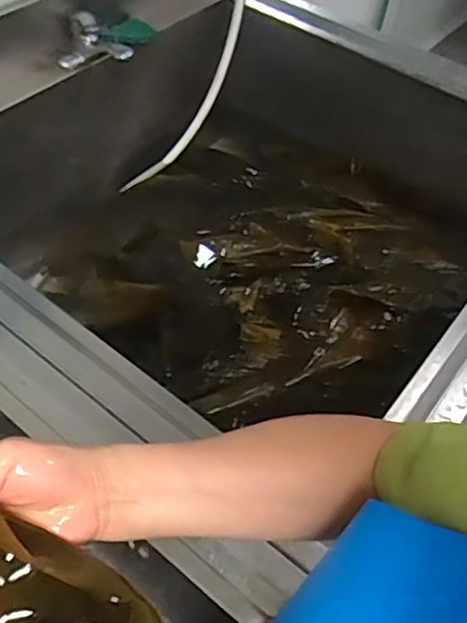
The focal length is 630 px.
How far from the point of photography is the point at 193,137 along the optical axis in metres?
1.436

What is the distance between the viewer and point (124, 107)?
50.22 inches

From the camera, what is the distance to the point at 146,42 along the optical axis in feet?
3.977

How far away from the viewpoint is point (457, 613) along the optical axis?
26.5 centimetres

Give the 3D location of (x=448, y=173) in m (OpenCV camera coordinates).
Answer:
(0.426, -0.274, 1.268)

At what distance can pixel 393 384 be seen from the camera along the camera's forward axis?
1065 mm

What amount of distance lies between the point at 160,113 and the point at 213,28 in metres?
0.210

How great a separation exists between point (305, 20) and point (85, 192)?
58.4cm

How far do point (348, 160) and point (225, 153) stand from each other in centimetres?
31.0

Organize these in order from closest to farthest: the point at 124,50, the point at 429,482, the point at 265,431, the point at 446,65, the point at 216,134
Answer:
the point at 429,482 < the point at 265,431 < the point at 124,50 < the point at 446,65 < the point at 216,134

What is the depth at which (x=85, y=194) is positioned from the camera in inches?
54.09

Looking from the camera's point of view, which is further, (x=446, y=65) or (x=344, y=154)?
(x=344, y=154)

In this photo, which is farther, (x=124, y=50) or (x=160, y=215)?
(x=160, y=215)

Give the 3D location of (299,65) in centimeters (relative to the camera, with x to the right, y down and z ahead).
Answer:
(13.6, -51.4, 131.3)

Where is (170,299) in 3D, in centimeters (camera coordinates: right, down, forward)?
(-11.5, -2.2, 115.2)

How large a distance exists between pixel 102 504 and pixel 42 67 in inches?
37.81

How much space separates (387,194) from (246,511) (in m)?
1.066

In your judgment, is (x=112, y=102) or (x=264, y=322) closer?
(x=264, y=322)

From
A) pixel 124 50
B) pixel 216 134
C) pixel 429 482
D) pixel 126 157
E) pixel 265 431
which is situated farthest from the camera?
pixel 216 134

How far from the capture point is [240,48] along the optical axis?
1368 millimetres

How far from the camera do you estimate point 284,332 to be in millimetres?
1119

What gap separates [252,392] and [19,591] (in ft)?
2.268

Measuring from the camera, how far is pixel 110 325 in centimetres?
116.6
